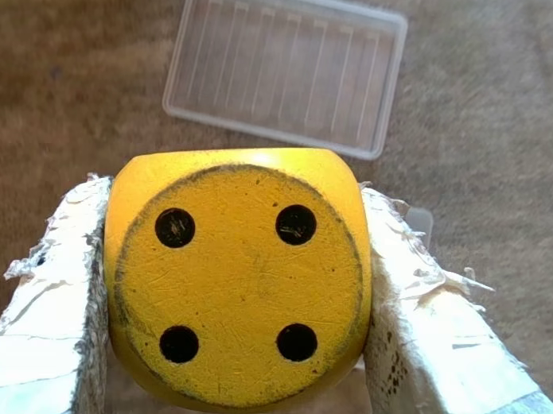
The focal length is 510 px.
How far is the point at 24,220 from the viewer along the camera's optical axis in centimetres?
58.5

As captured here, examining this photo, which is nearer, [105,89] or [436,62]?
[105,89]

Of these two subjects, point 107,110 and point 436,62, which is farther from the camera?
point 436,62

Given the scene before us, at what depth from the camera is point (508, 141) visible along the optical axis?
703mm

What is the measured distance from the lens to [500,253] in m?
0.69

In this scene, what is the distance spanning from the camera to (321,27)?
2.200 feet

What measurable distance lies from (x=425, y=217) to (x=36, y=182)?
45.1cm

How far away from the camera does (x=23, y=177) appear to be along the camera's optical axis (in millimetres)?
589

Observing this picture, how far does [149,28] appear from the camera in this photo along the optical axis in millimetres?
634

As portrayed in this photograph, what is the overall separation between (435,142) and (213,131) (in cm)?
27.5

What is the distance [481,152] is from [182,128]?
0.37 metres

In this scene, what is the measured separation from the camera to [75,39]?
61.7 cm

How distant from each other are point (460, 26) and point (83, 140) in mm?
493

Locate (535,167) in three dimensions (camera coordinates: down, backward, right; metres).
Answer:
(-0.048, -0.707, 0.314)

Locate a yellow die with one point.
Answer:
(237,281)

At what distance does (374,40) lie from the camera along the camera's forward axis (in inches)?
26.75

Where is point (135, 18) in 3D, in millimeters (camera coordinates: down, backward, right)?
(-235, -632, -177)

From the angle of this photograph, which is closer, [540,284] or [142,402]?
[142,402]
